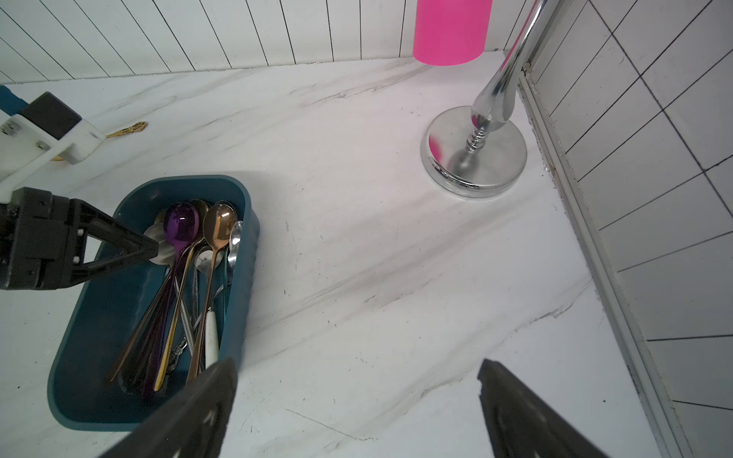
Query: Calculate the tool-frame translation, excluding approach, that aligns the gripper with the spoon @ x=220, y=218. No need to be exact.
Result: The sideways and vertical offset from the gripper's axis to the spoon @ x=220, y=218 is 18 cm left and 5 cm down.
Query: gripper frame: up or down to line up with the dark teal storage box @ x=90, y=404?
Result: In the gripper's frame, the vertical direction toward the dark teal storage box @ x=90, y=404 is down.
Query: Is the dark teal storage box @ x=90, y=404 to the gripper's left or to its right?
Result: For the dark teal storage box @ x=90, y=404, it's left.
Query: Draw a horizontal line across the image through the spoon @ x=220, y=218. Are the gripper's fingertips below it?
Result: Yes.
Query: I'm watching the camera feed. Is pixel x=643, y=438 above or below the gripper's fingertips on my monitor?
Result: Pixel x=643, y=438 appears below the gripper's fingertips in the image.
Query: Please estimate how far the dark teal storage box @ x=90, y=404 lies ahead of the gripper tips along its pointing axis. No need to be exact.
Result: Estimated 9 cm.
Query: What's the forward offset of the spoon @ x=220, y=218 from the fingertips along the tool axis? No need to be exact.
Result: Approximately 24 cm.
